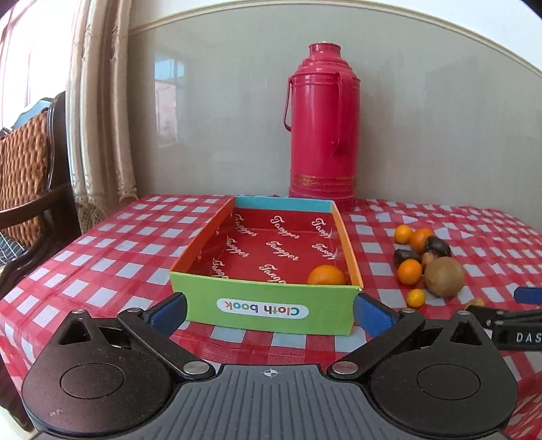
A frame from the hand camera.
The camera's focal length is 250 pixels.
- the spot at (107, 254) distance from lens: 34.3 cm
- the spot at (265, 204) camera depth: 41.6 cm
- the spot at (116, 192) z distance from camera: 63.4 cm
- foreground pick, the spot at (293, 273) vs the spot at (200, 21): The spot at (293, 273)
